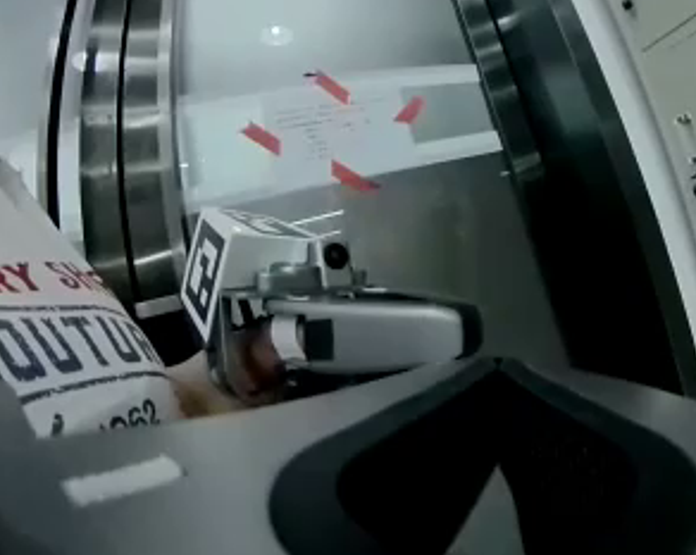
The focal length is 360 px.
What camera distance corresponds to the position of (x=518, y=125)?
74.7cm

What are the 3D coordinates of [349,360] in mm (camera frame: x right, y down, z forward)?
(0, 38, 175)

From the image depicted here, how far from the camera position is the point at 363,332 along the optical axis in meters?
0.169

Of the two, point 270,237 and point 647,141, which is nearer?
point 270,237

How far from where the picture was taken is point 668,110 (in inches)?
18.99

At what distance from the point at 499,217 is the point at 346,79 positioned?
1.516 feet

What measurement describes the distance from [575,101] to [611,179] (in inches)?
7.42

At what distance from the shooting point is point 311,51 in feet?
2.414

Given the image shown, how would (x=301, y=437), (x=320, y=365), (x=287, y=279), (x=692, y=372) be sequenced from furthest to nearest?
1. (x=692, y=372)
2. (x=287, y=279)
3. (x=320, y=365)
4. (x=301, y=437)

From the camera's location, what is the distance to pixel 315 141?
0.735 meters

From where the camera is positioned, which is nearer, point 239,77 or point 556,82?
point 556,82

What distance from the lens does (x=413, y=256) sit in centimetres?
74.2

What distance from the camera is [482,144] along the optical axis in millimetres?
751

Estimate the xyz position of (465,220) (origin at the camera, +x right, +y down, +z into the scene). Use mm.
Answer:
(246, -119, 747)

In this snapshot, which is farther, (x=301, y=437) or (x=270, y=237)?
(x=270, y=237)

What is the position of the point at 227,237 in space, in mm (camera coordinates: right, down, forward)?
(-69, -21, 220)

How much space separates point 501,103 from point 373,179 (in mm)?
375

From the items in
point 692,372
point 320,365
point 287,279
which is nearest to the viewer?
point 320,365

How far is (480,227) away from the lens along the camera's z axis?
0.747m

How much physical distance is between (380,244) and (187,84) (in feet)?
1.712

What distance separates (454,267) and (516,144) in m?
0.341

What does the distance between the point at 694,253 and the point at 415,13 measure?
2.982 ft

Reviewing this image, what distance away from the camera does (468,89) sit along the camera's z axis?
75.1cm
